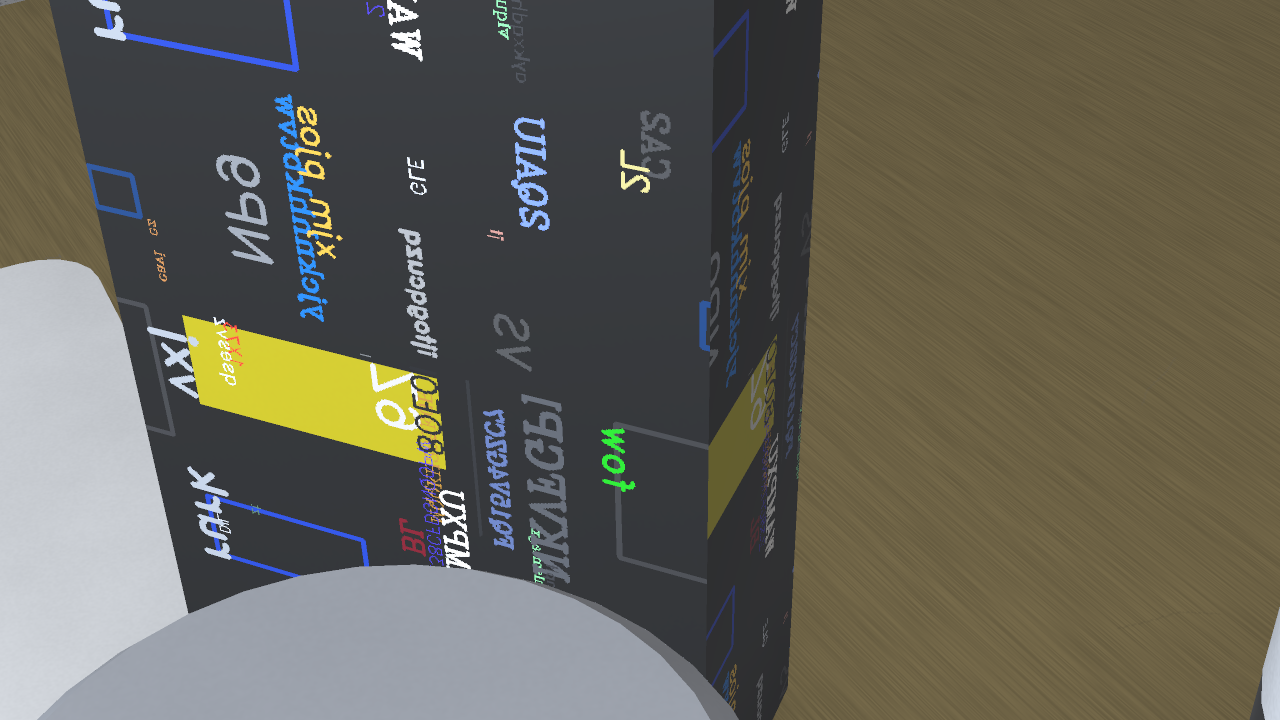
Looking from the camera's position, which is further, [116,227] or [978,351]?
[978,351]

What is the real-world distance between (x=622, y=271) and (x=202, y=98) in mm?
60

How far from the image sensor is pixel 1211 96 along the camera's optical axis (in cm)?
48.7

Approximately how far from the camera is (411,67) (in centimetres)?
21.6

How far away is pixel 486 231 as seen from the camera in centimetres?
22.6

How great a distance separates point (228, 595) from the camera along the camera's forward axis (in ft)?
0.958

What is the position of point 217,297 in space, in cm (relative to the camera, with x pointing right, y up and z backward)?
(-6.0, 0.9, -25.3)

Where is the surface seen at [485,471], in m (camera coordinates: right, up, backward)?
(-0.022, -0.016, -0.251)

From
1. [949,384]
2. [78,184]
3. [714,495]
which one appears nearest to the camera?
[714,495]

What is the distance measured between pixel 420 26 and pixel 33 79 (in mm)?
328

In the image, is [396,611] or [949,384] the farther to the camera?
[949,384]

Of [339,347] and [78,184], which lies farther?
[78,184]

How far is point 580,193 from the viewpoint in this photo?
0.712 feet

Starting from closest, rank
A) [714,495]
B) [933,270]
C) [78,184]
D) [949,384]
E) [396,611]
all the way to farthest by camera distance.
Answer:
1. [396,611]
2. [714,495]
3. [949,384]
4. [933,270]
5. [78,184]

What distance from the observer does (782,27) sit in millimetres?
221

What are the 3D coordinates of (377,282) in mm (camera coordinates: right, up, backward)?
(-35, 10, -239)

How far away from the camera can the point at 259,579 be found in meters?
0.286

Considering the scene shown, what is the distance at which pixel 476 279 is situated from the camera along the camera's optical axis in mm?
231

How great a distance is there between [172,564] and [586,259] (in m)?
0.154

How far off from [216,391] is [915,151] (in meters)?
0.249

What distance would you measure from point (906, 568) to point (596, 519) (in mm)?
109

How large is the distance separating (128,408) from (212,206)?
151 millimetres

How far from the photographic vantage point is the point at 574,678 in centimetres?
16.8
